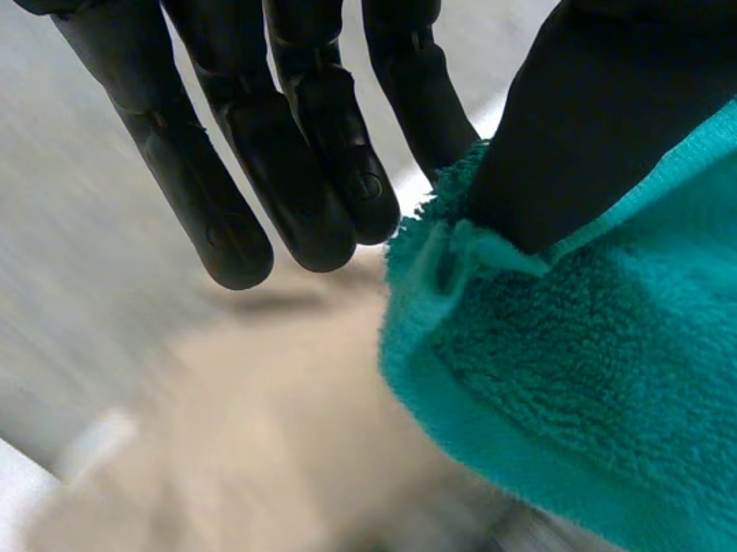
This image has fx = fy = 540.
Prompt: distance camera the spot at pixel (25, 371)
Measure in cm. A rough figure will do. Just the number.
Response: 60

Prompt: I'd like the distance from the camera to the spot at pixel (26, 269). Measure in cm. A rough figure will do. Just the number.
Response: 57

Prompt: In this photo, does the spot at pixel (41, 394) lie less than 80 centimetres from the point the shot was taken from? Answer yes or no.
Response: yes

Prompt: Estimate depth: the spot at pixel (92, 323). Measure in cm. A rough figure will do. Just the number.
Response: 61

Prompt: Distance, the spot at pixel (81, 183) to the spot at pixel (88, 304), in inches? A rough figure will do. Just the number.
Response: 5

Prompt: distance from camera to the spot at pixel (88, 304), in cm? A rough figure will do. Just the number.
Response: 61

